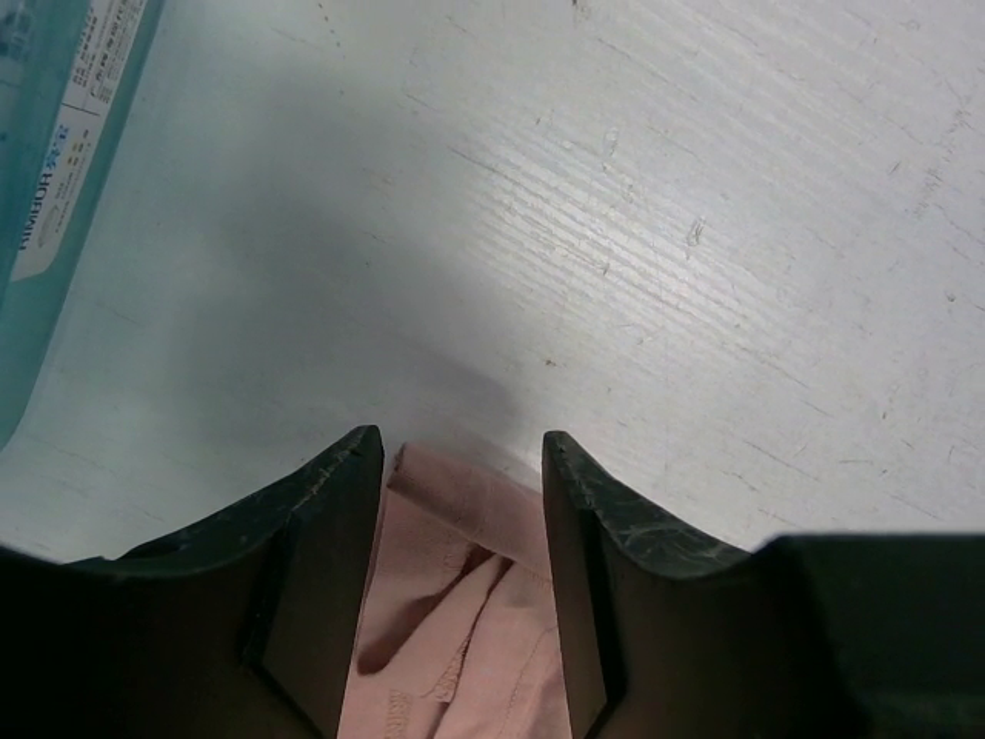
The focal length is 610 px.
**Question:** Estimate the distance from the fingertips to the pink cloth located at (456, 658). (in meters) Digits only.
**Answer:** 0.08

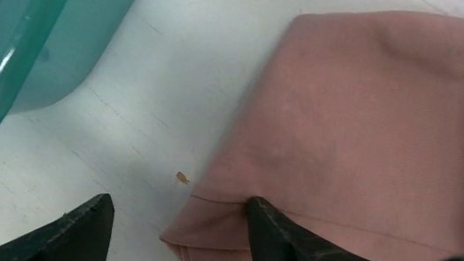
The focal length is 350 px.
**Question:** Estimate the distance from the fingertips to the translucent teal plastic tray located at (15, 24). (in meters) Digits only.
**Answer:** 0.09

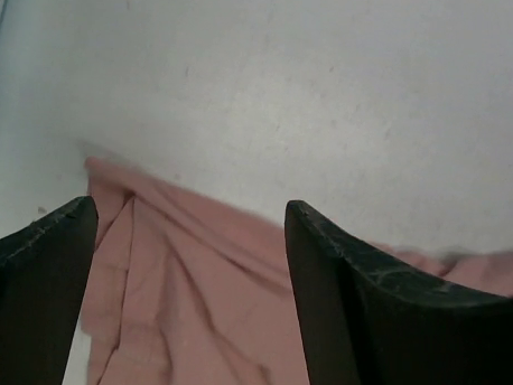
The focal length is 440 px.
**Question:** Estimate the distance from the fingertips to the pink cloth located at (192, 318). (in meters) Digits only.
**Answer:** 0.23

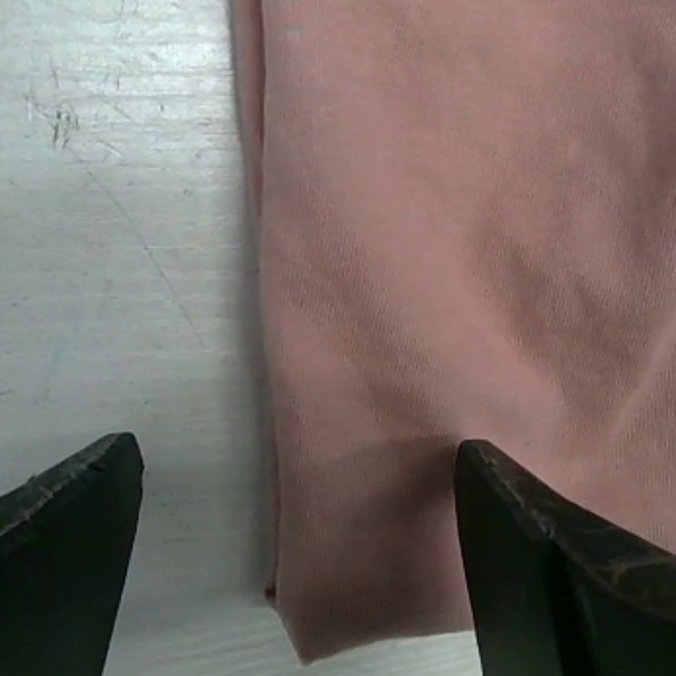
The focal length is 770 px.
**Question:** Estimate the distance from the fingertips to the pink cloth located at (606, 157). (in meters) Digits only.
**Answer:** 0.09

